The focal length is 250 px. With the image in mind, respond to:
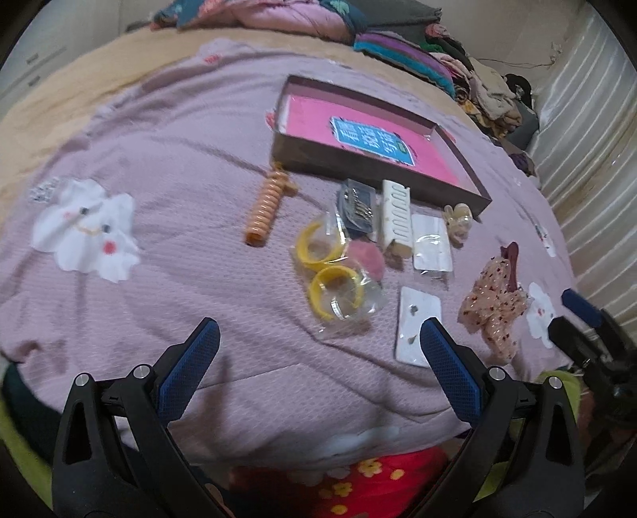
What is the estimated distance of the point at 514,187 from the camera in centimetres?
46.9

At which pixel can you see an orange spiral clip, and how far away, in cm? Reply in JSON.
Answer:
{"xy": [267, 212], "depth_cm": 19.1}

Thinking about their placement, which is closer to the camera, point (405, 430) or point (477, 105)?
point (405, 430)

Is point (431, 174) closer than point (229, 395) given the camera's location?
No

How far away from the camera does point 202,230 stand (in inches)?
6.80

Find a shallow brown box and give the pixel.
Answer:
[461,153]

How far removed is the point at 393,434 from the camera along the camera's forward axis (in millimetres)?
160

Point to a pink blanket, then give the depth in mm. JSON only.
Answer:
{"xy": [179, 248], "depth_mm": 160}

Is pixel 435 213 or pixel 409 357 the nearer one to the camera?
pixel 409 357

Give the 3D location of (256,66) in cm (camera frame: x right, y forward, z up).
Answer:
(-12.4, 38.2, 38.1)

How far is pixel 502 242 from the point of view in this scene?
30.1 cm

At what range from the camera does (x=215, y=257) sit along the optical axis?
16.6cm

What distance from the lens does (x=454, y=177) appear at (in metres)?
0.352

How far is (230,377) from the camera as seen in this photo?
0.129 meters

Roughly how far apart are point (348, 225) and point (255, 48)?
1.926 ft

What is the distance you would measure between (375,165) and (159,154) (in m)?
0.220

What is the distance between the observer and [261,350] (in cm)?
14.0

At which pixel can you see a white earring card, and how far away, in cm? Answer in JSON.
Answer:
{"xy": [416, 319], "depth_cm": 17.4}

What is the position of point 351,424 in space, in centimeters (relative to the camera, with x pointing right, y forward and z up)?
(2.4, 14.5, -12.3)

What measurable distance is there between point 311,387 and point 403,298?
9.8cm

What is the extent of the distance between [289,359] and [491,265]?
0.705 ft
